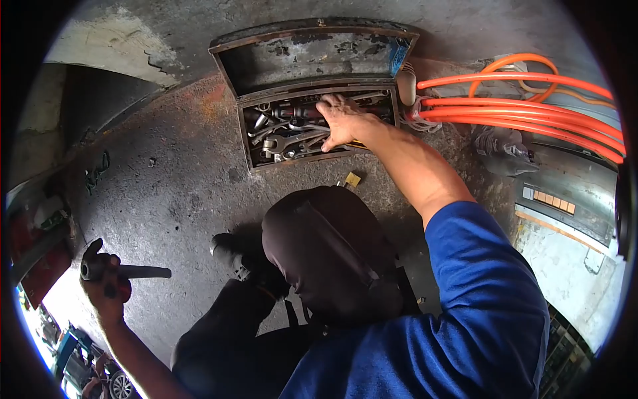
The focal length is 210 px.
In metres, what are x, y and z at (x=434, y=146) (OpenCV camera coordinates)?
(0.378, -0.207, 0.581)

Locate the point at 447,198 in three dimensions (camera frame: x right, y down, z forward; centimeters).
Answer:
(16.6, -1.3, 23.0)

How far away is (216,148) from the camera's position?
50.1 cm

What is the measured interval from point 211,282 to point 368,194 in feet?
2.011

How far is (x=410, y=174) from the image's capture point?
287 mm

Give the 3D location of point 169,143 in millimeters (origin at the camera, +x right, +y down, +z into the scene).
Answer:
(-447, -194, 465)

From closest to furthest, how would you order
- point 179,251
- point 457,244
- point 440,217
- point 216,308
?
point 457,244 < point 440,217 < point 179,251 < point 216,308

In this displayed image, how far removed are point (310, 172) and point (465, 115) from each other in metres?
0.448

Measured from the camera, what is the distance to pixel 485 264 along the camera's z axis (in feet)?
0.502

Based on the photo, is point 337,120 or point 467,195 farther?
point 337,120

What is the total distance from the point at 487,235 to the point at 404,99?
0.468 m

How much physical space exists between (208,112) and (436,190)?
56.6 centimetres

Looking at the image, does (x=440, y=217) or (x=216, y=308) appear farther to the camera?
(x=216, y=308)

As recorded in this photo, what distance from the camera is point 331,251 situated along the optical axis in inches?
10.84

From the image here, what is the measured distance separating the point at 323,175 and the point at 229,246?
0.364 m

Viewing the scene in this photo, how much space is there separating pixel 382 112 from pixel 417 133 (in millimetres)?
140

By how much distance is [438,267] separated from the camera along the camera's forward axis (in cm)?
20.9

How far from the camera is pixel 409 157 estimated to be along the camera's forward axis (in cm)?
28.3

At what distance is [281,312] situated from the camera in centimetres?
45.1

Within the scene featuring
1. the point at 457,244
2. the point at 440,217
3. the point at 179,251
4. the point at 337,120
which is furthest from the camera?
the point at 179,251

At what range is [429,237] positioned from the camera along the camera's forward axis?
23.8 centimetres

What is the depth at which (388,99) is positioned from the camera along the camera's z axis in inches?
19.45

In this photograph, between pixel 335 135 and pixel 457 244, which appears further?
pixel 335 135
